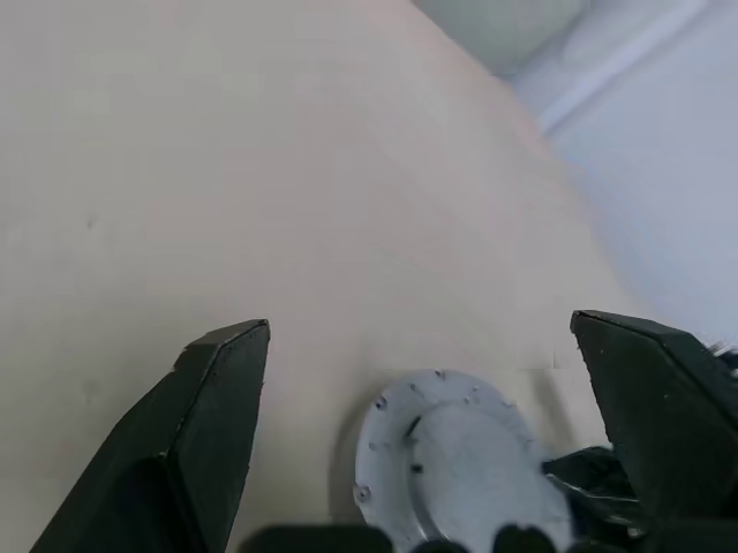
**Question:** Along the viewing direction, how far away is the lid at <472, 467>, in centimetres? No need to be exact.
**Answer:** Approximately 16 centimetres

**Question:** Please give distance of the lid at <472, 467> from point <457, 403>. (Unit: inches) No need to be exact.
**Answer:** Approximately 1 inch

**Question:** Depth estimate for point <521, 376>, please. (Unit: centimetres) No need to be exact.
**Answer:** Approximately 30 centimetres

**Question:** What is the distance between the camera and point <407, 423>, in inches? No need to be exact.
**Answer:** Approximately 7 inches

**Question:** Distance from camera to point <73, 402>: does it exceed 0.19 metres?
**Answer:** No

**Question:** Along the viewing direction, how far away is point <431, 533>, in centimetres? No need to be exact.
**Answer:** Approximately 14 centimetres

